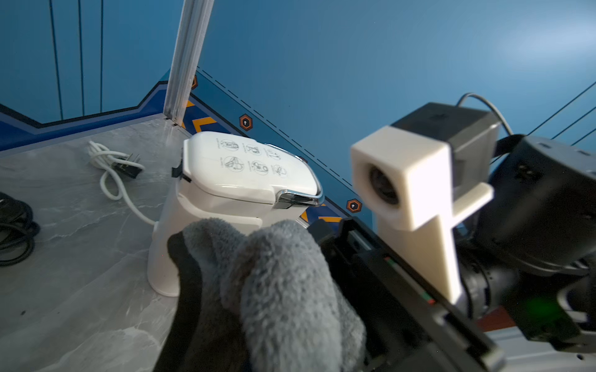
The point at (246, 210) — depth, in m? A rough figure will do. 0.25
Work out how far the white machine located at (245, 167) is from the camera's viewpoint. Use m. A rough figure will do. 0.25
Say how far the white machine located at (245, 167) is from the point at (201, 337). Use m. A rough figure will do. 0.20
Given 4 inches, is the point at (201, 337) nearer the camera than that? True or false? true
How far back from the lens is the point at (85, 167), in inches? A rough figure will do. 15
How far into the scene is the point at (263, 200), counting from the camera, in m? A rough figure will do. 0.25
